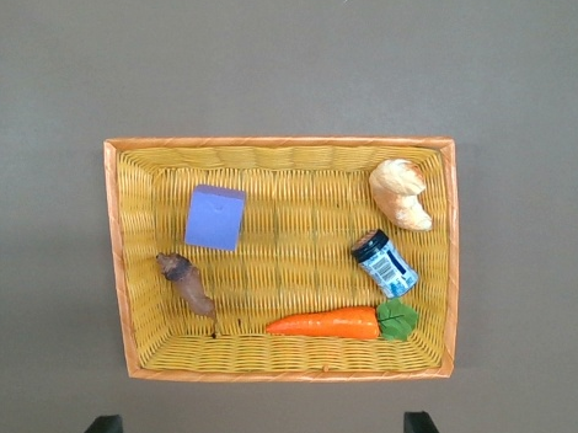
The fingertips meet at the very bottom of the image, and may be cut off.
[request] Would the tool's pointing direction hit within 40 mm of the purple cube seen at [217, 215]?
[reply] nope
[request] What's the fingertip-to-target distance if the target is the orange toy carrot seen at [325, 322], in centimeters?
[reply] The orange toy carrot seen at [325, 322] is located 43.9 cm from the end effector's fingertips.
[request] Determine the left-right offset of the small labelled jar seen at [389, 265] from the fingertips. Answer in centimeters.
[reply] To be in line with the small labelled jar seen at [389, 265], the fingertips should slide 12.4 cm to the right.
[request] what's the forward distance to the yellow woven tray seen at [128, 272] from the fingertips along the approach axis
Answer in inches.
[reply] The yellow woven tray seen at [128, 272] lies ahead of the gripper tips, along the gripper axis, by 15.4 in.
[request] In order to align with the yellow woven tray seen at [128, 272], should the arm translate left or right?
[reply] Measured against the claw, the yellow woven tray seen at [128, 272] lies left.
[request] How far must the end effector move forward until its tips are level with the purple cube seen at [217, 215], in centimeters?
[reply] The forward distance from the fingertips along the gripper's axis to the purple cube seen at [217, 215] is 38.2 cm.
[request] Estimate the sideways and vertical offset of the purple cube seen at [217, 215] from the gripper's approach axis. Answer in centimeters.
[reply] To center the purple cube seen at [217, 215] on the tool axis, the gripper moves 7.5 cm to the left and 5.1 cm up.
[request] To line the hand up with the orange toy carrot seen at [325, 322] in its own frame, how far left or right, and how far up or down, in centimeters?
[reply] To line the gripper up with the orange toy carrot seen at [325, 322] in its own frame, it should move 5.1 cm to the right and 8.6 cm down.
